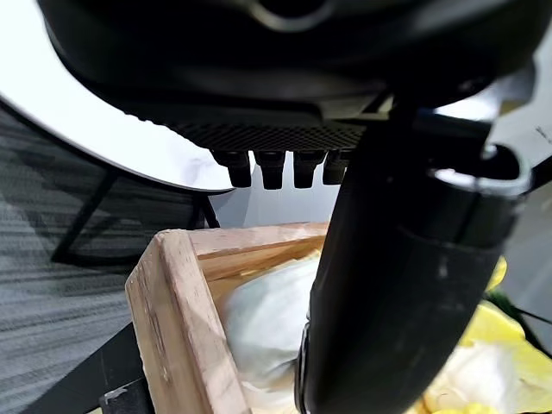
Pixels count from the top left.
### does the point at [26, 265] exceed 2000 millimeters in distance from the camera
no

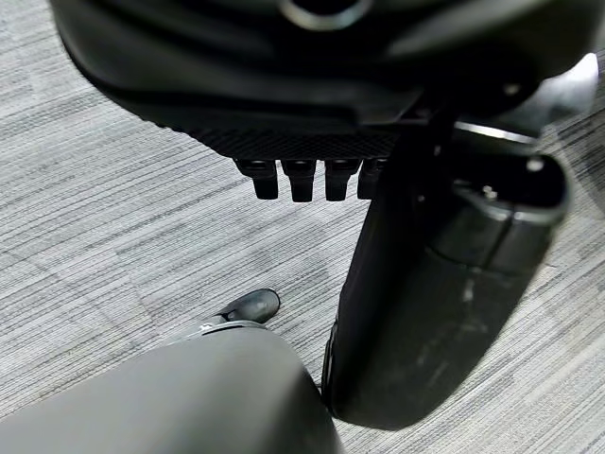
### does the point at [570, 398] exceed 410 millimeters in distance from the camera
yes

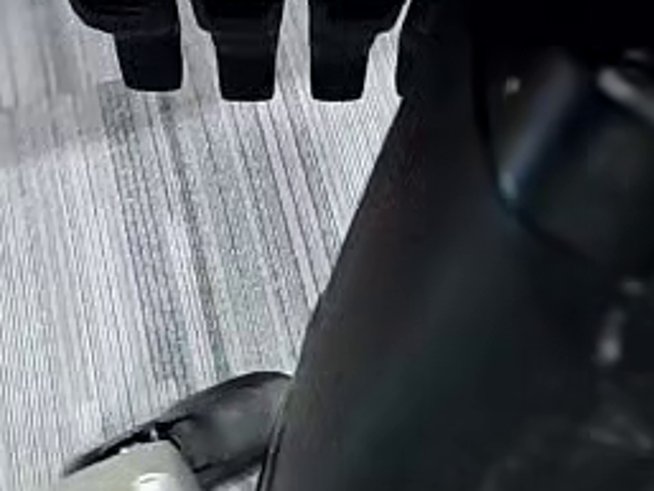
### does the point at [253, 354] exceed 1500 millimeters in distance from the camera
no

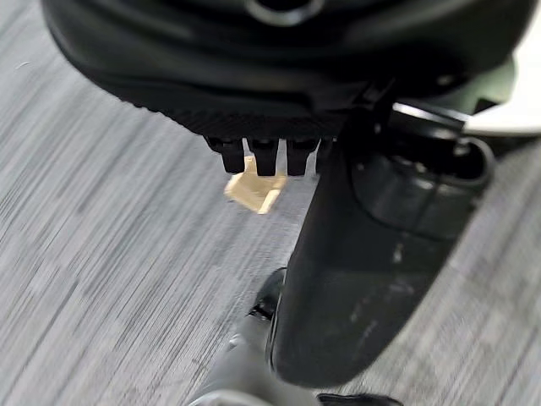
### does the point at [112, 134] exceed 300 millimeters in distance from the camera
yes

